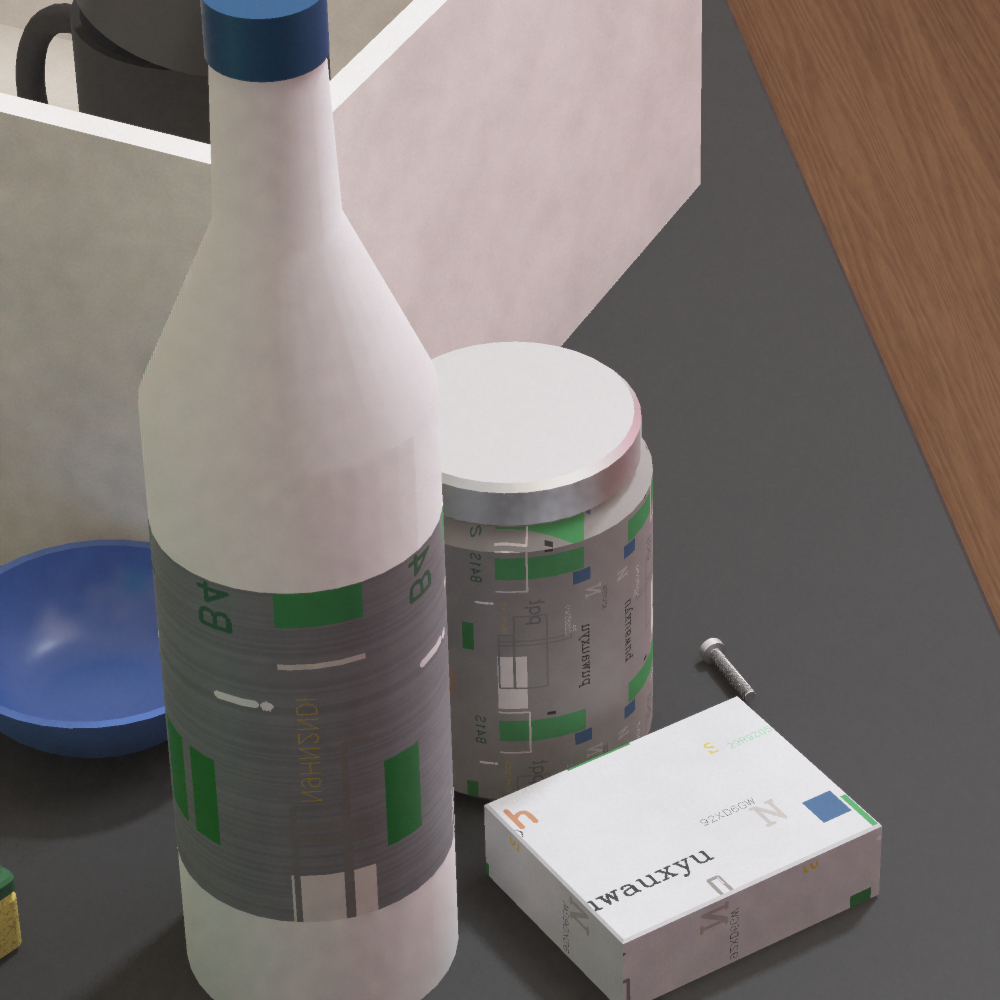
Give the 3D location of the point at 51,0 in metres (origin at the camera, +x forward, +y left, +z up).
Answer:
(1.542, 0.169, 0.189)

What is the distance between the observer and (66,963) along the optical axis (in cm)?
113.5

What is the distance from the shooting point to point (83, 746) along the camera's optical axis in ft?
3.87

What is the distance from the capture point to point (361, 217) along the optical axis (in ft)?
3.97

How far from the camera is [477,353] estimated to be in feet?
3.84

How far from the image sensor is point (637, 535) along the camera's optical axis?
114.8 centimetres

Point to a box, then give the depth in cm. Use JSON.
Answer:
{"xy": [682, 851], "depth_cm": 112.7}

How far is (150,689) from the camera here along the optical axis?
122.6 cm

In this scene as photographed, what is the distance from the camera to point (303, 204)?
0.98 m

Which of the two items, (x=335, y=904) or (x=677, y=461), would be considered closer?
(x=335, y=904)

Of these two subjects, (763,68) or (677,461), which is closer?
(677,461)

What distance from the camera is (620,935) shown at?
1099mm

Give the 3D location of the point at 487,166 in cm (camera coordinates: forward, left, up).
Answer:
(128.4, 0.4, 10.5)

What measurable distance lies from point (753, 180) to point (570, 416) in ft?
1.11

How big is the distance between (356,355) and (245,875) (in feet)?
0.53

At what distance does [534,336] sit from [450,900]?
0.29 m

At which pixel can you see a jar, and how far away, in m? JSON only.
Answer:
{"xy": [543, 562], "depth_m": 1.129}

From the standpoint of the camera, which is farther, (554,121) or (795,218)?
(795,218)

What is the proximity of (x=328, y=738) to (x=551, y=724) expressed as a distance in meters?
0.13
